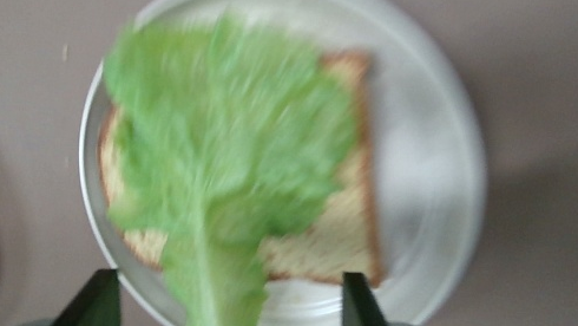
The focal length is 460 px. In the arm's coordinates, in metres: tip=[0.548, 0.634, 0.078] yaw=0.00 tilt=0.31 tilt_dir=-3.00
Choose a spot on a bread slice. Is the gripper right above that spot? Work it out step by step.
Bread slice: pixel (339, 215)
Where the gripper would land: (276, 230)
Offset right in the image ≈ 0.028 m
Offset up in the image ≈ 0.007 m
Image right, in the arm's axes = (cos(yaw), sin(yaw)) = (cos(0.00), sin(0.00)) = (1.000, 0.000)
Image up, in the arm's axes = (-sin(yaw), cos(yaw)) = (0.000, 1.000)
Move = offset right * image right + offset up * image up = 0.028 * (1.000, 0.000) + 0.007 * (0.000, 1.000) = (0.028, 0.007) m
Goal = tip + move = (0.548, 0.634) + (0.028, 0.007) = (0.576, 0.641) m
Distance to move = sqrt(0.028^2 + 0.007^2) = 0.029 m
Lined up (within 0.02 m)? 0.029 >= 0.02, so no
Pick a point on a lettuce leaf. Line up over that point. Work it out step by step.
Lettuce leaf: pixel (228, 174)
Where the gripper would land: (276, 230)
Offset right in the image ≈ -0.014 m
Offset up in the image ≈ 0.034 m
Image right, in the arm's axes = (cos(yaw), sin(yaw)) = (cos(0.00), sin(0.00)) = (1.000, 0.000)
Image up, in the arm's axes = (-sin(yaw), cos(yaw)) = (0.000, 1.000)
Move = offset right * image right + offset up * image up = -0.014 * (1.000, 0.000) + 0.034 * (0.000, 1.000) = (-0.014, 0.034) m
Goal = tip + move = (0.548, 0.634) + (-0.014, 0.034) = (0.534, 0.668) m
Distance to move = sqrt((-0.014)^2 + 0.034^2) = 0.037 m
Lined up already (within 0.02 m)? 0.037 >= 0.02, so no
